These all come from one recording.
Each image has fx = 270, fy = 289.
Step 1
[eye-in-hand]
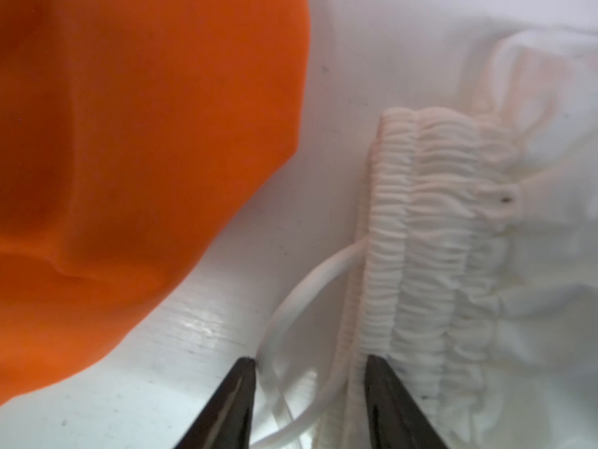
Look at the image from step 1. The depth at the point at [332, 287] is 110 mm.
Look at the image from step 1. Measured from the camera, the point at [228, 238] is 110 mm away.
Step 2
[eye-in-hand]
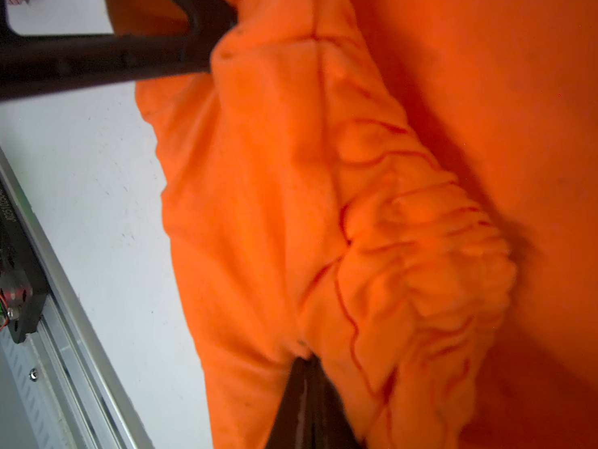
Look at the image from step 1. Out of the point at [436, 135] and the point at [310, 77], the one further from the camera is the point at [310, 77].
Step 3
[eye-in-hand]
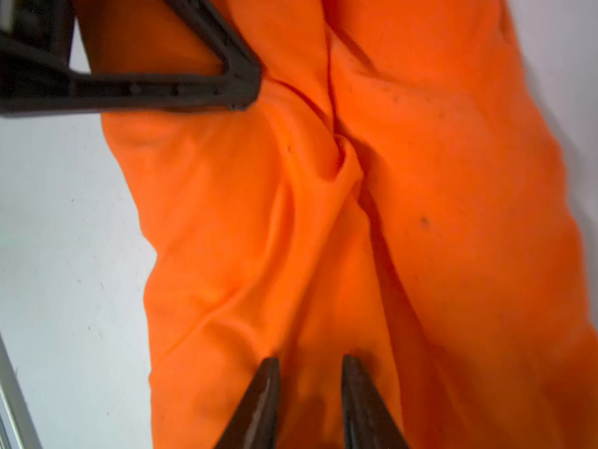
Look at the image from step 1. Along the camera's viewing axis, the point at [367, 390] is 90 mm out.
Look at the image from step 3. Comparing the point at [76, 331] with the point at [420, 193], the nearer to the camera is the point at [420, 193].
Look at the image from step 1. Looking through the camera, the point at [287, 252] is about 113 mm away.
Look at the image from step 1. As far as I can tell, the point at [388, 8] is 108 mm from the camera.
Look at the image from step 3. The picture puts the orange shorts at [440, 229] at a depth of 98 mm.
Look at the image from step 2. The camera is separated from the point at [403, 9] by 64 mm.
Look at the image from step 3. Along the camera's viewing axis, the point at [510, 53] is 97 mm out.
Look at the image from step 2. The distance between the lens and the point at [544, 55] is 57 mm.
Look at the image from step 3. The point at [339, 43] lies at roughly 106 mm from the camera.
